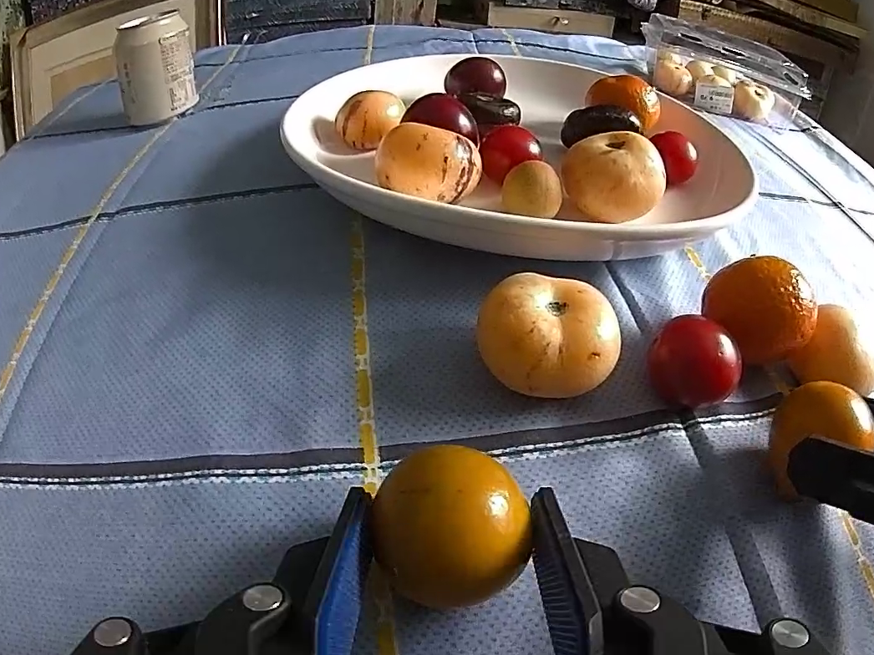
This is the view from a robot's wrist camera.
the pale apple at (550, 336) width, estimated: 4.5 centimeters.
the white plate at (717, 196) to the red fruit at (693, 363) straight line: 13.5 centimeters.
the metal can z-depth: 28.5 centimeters.
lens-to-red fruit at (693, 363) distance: 15.0 centimeters.
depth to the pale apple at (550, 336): 14.6 centimeters.
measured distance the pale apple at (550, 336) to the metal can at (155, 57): 36.5 centimeters.
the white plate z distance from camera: 23.2 centimeters.
